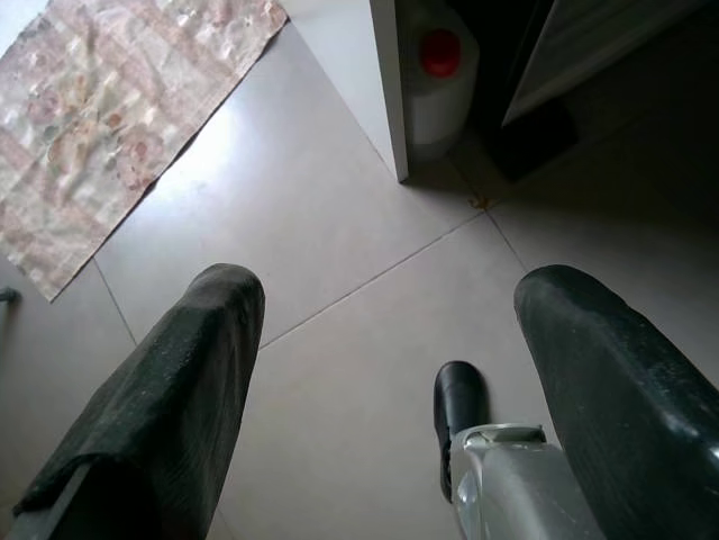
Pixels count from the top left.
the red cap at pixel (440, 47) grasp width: 4 cm
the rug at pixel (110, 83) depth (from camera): 78 cm
